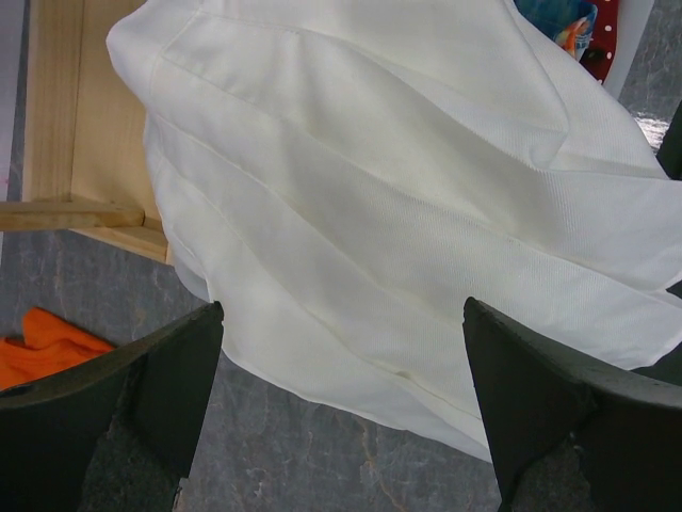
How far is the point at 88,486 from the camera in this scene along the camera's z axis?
0.241 feet

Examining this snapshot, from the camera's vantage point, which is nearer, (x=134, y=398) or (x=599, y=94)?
(x=134, y=398)

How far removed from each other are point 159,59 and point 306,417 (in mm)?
349

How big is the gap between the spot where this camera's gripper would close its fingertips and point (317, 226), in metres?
0.077

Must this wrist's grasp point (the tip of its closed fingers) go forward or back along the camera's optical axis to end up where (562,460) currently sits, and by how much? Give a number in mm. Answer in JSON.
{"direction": "back", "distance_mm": 68}

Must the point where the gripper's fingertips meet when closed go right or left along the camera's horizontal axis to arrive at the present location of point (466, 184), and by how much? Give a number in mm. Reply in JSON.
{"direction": "right", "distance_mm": 51}

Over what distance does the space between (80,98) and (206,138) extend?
14.75 inches

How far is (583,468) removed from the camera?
0.241ft

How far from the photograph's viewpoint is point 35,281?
1.856ft

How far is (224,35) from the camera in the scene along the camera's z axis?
212 mm

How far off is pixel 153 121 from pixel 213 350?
0.173 meters

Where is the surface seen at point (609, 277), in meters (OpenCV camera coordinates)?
(0.129, 0.010, 0.204)

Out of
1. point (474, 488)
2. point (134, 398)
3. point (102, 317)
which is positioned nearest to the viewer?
point (134, 398)

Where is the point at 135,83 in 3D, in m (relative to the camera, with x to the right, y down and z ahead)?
(-0.114, -0.094, 0.224)

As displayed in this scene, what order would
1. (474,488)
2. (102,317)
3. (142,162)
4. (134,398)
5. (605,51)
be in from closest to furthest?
1. (134,398)
2. (605,51)
3. (474,488)
4. (142,162)
5. (102,317)

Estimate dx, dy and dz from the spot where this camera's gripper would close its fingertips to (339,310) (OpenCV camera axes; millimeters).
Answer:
(-2, 10, 76)

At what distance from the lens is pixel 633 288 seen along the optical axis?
21.1cm

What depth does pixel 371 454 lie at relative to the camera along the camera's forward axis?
0.408m

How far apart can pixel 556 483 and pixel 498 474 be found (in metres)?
0.037

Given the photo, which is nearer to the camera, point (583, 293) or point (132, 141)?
point (583, 293)

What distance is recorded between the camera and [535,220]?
0.598ft

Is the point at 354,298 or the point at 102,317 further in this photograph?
the point at 102,317

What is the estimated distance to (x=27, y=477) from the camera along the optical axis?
0.201 ft

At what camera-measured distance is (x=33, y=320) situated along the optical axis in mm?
559

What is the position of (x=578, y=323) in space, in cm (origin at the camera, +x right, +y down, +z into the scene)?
(11.8, 3.4, 21.1)

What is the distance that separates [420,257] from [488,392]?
83mm

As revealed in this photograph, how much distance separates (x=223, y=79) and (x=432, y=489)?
1.258ft
